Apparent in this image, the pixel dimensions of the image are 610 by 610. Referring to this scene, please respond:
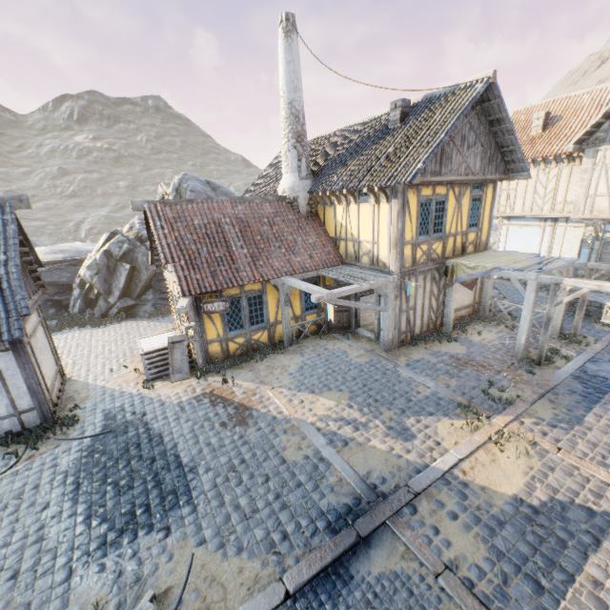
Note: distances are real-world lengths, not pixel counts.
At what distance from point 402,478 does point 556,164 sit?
704 inches

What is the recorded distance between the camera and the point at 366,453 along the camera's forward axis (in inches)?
276

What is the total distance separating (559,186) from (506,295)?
19.9 ft

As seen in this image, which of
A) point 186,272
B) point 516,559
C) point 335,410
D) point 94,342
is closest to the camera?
point 516,559

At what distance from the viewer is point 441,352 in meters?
11.2

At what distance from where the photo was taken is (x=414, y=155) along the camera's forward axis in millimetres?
9266

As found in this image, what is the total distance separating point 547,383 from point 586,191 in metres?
10.6

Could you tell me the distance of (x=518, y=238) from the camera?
1847 centimetres

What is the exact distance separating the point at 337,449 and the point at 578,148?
16.9 meters

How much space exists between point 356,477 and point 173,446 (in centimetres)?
448

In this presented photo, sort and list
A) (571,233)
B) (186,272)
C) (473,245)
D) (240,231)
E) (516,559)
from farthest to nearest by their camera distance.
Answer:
1. (571,233)
2. (473,245)
3. (240,231)
4. (186,272)
5. (516,559)

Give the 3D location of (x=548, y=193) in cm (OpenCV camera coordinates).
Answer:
(1289, -588, 1614)

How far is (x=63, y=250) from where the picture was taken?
23.8 metres

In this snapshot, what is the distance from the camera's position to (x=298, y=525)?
18.1 feet

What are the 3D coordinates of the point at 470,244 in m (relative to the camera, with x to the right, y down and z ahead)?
(6.80, -2.49, 12.55)

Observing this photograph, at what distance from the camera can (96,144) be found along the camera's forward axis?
76812mm

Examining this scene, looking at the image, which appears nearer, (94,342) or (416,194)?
(416,194)

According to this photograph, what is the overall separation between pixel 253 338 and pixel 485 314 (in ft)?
34.3

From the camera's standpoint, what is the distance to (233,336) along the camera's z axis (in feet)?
36.9

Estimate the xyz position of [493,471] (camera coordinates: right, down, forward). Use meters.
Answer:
(3.93, 3.47, 6.36)

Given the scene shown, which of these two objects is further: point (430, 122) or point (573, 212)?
point (573, 212)

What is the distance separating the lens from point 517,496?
582 centimetres

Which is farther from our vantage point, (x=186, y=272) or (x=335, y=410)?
(x=186, y=272)
